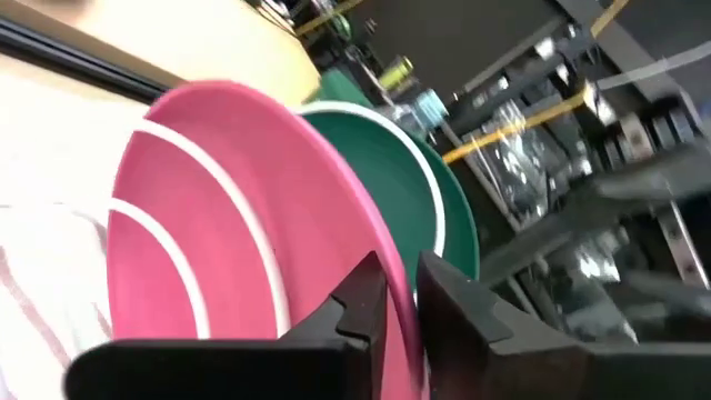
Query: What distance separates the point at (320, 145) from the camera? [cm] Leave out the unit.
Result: 10.2
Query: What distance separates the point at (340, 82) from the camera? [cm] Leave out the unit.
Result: 57.3
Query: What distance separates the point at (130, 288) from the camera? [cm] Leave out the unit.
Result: 18.7
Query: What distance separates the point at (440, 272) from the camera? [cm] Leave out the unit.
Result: 8.5
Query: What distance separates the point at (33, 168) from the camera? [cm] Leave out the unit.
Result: 28.0
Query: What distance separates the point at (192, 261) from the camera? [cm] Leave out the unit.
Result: 17.4
